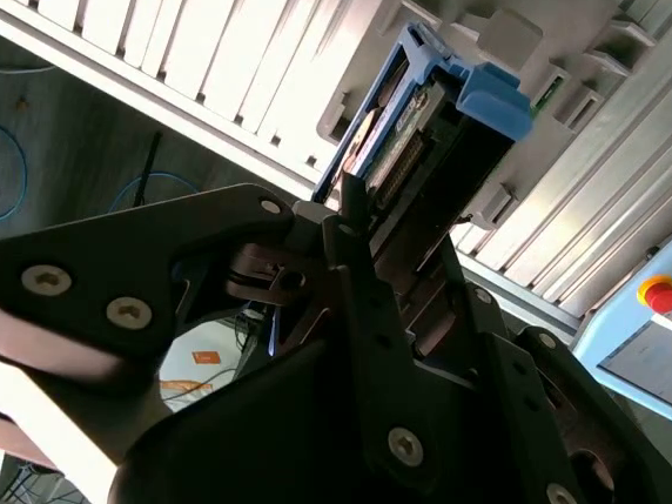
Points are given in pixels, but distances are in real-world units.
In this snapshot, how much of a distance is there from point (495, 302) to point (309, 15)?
354 mm

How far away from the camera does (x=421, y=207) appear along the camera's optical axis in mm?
130

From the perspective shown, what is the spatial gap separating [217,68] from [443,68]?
33.7 centimetres

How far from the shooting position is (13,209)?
1486mm

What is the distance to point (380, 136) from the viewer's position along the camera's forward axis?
0.169 m

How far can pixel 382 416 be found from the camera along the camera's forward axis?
2.73 inches

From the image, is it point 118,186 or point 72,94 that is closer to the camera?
point 72,94

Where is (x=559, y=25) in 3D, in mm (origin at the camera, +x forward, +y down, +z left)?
(375, -186, -183)

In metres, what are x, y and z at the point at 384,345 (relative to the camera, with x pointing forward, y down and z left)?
(0.084, 0.017, -0.009)

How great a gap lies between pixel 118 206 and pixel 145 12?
3.760ft

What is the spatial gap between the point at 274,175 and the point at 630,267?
0.389 metres

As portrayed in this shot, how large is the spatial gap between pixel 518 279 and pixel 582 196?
0.357 feet

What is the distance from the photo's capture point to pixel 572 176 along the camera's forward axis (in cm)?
44.2

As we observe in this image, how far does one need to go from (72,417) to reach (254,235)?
52mm

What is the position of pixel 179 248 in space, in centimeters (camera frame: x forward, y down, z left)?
(8.8, -0.1, 2.9)

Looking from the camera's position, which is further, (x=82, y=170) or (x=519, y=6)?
(x=82, y=170)

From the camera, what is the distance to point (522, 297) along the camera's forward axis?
20.34 inches

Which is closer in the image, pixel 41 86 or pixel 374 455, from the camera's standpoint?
pixel 374 455

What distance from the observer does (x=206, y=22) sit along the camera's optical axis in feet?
1.341

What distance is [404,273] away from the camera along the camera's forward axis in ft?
0.440

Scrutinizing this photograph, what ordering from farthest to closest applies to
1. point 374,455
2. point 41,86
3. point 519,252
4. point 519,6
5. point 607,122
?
1. point 41,86
2. point 519,252
3. point 607,122
4. point 519,6
5. point 374,455

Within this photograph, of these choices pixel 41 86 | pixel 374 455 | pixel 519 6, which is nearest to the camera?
pixel 374 455

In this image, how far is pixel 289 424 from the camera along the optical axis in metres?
0.069
